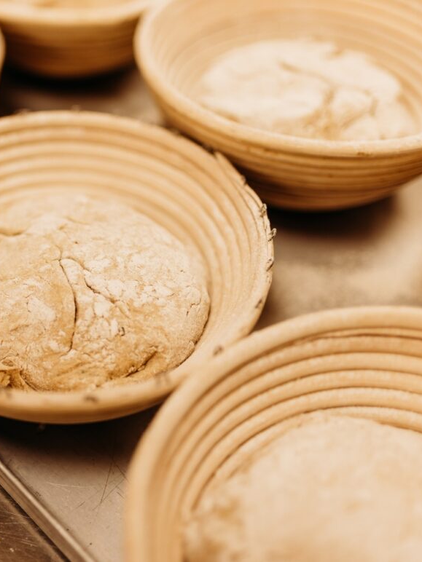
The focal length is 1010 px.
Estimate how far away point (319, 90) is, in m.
0.69
